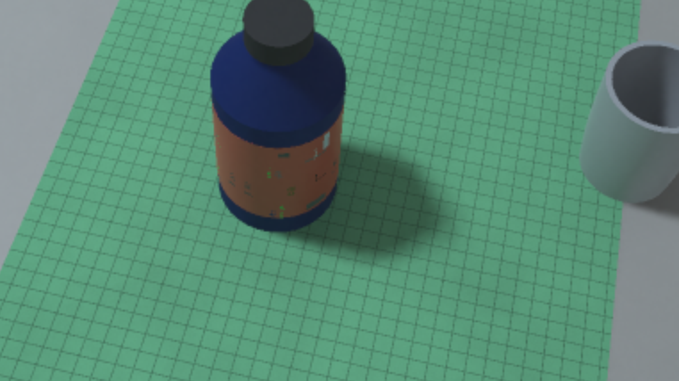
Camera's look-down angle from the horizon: 60°
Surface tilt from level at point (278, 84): 56°
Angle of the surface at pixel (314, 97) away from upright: 34°
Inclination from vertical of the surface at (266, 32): 89°
